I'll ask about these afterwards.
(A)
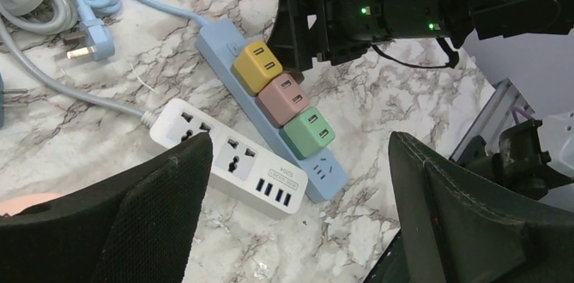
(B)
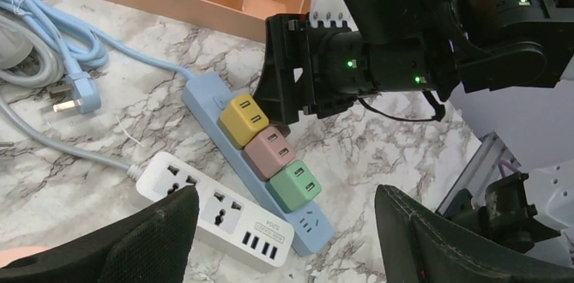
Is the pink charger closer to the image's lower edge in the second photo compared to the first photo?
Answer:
yes
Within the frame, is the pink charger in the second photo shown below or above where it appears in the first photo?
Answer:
below
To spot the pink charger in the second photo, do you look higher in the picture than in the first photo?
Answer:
no
